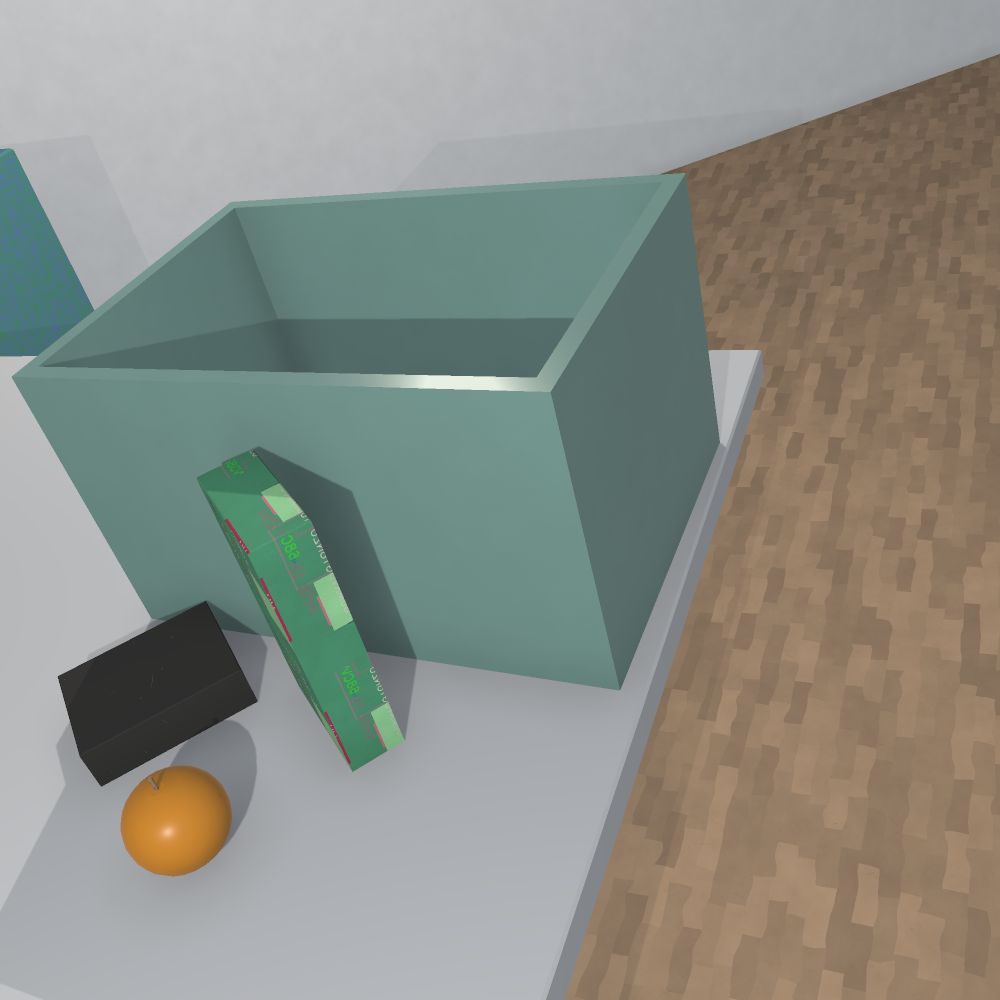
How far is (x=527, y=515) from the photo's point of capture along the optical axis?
23.44 inches

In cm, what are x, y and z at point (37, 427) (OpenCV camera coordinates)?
(-48.6, -7.6, 113.0)

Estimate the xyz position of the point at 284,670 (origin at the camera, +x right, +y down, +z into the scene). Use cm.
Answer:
(-14.9, 11.8, 74.6)

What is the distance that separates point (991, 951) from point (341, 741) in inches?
37.69

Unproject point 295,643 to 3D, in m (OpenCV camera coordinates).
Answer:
(-0.113, 0.079, 0.594)

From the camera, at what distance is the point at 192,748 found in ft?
2.318

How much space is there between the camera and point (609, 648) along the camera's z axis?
25.24 inches

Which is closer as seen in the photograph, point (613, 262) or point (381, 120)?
point (613, 262)

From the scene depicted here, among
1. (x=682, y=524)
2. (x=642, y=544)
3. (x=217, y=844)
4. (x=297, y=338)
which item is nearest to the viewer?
(x=217, y=844)

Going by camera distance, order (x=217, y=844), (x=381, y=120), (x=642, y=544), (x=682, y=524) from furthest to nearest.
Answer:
(x=381, y=120) → (x=682, y=524) → (x=642, y=544) → (x=217, y=844)

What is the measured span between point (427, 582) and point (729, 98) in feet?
9.496

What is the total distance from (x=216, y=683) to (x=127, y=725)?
0.060 m

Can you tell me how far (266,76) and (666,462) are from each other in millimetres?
2406

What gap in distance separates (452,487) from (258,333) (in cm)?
36.7

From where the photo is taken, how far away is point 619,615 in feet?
2.138

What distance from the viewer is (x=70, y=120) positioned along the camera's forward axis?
8.762ft

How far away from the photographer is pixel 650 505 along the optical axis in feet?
2.270

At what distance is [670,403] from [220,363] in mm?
368

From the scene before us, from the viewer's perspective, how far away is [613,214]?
736 millimetres

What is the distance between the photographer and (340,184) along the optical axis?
295.9cm

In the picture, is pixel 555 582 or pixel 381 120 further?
pixel 381 120

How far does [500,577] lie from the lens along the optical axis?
25.11 inches

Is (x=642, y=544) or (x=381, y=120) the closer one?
(x=642, y=544)
